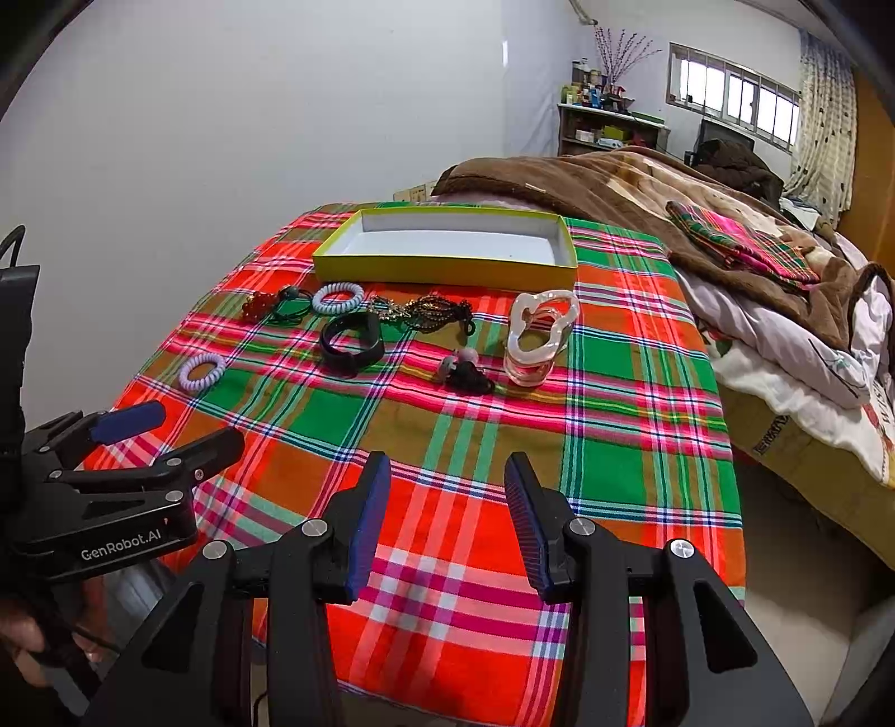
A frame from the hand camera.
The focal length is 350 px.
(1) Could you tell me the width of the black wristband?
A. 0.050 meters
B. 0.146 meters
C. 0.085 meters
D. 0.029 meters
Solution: A.
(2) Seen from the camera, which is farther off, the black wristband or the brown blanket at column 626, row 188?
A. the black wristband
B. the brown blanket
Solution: B.
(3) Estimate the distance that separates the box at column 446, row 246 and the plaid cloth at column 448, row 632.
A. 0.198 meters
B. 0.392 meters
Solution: B.
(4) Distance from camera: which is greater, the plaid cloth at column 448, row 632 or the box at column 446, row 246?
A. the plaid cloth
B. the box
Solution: B.
